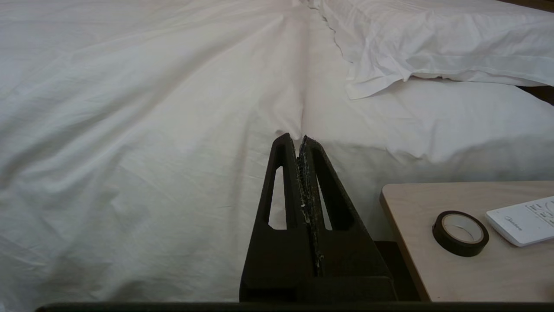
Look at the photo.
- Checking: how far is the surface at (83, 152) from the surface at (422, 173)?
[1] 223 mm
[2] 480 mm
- 2
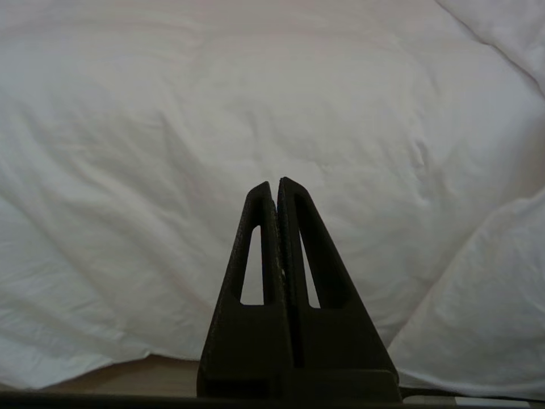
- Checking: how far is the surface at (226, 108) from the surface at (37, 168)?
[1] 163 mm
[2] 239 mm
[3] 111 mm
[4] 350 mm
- 2
